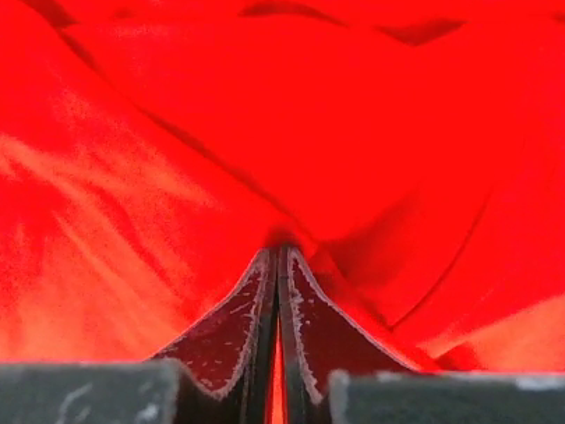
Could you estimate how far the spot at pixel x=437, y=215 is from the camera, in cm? Close to 13.7 centimetres.
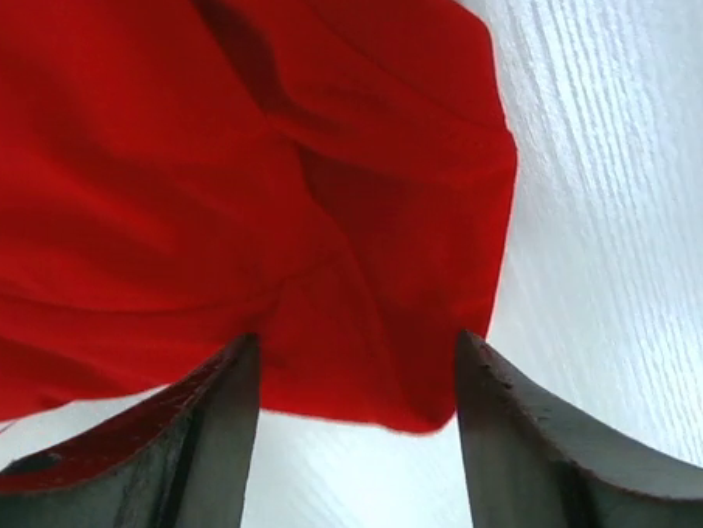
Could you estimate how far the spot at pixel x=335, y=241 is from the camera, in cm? Close to 15.5 centimetres.
